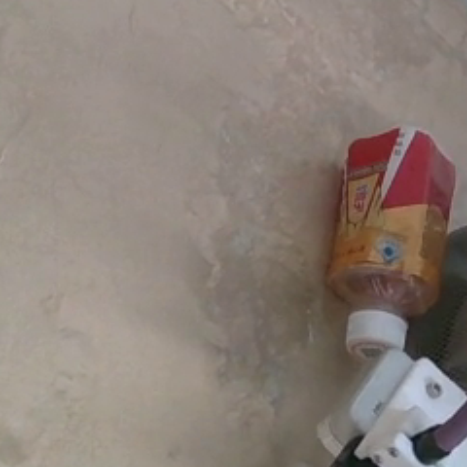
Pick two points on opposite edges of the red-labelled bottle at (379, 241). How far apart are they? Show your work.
True span ≈ 5.7 cm
Edge pixels: (338, 235), (443, 251)
Span in the image = sqrt((443 - 338)^2 + (251 - 235)^2) = 106 px
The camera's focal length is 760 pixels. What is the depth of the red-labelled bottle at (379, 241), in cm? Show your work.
Depth = focal length * true span / span in the image = 760 * 5.7 / 106 = 40.9 cm
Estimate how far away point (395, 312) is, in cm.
39.5
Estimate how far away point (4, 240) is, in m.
0.287
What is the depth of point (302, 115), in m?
0.453
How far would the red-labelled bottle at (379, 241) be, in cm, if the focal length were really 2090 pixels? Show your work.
Depth = focal length * true span / span in the image = 2090 * 5.7 / 106 = 112.4 cm
